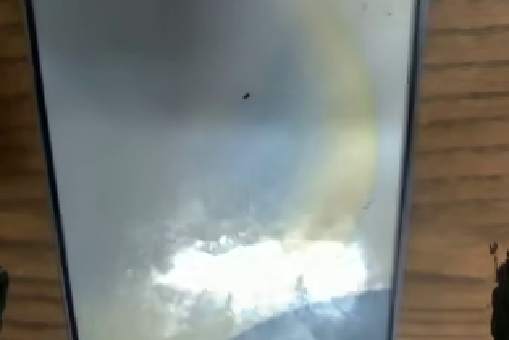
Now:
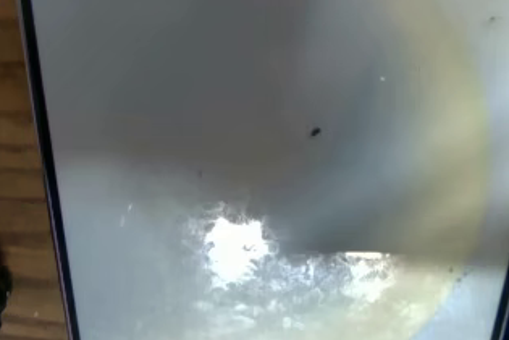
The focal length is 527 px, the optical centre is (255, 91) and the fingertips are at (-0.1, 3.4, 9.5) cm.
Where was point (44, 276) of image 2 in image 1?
[30, 237]
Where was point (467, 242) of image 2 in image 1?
[368, 176]
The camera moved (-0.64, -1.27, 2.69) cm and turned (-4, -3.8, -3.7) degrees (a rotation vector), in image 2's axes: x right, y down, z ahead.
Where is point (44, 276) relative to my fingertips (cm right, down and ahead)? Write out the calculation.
Same point in image 1: (30, 237)
Lens distortion: small
With the camera's turn undone = (30, 237) rotated by (4, 3.8, 3.7) degrees = (66, 182)
Parallax in y = 182 - 276 = -94 px
Pixels from centre = 182 - 91 = 91 px
Depth = (focal length * move down - pixels from centre * move ahead) / parallax = (527 * (-1.27) - 91 * 2.69) / (-94) = (-669.29 - 244.79) / (-94) = -914.08 / (-94) = 9.7 cm
Right of the camera = (x - centre x) * depth / focal length = (44 - 255) * 9.7 / 527 = -3.9 cm
Down from the camera = (y - centre y) * depth / focal length = (276 - 91) * 9.7 / 527 = 3.4 cm
Offset = (right, down, depth) - fingertips = (-3.9, 3.4, 9.7) - (-0.1, 3.4, 9.5) = (-3.8, 0.0, 0.2) cm
Between the fingers? maybe
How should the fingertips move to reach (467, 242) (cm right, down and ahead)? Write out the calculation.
Same point in image 1: (368, 176)
Lens distortion: small
With the camera's turn undone = (368, 176) rotated by (4, 3.8, 3.7) degrees = (399, 148)
Parallax in y = 148 - 242 = -94 px
Pixels from centre = 148 - 91 = 57 px
Depth = (focal length * move down - pixels from centre * move ahead) / parallax = (527 * (-1.27) - 57 * 2.69) / (-94) = (-669.29 - 153.33) / (-94) = -822.62 / (-94) = 8.8 cm
Right of the camera = (x - centre x) * depth / focal length = (467 - 255) * 8.8 / 527 = 3.5 cm
Down from the camera = (y - centre y) * depth / focal length = (242 - 91) * 8.8 / 527 = 2.5 cm
Offset = (right, down, depth) - fingertips = (3.5, 2.5, 8.8) - (-0.1, 3.4, 9.5) = (3.6, -0.9, -0.7) cm
Between the fingers? maybe
